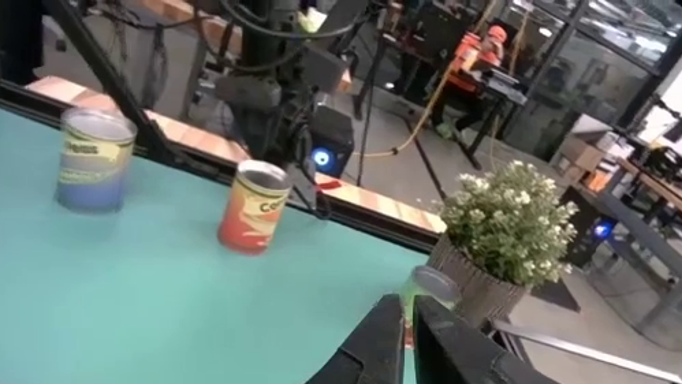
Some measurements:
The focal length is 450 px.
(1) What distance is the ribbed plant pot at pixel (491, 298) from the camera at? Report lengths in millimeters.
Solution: 553mm
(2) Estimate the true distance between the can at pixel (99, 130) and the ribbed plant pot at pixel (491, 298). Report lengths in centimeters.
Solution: 47.6cm
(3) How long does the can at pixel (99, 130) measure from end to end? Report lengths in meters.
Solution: 0.111m
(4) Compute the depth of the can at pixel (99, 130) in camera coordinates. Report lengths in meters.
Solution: 0.463m
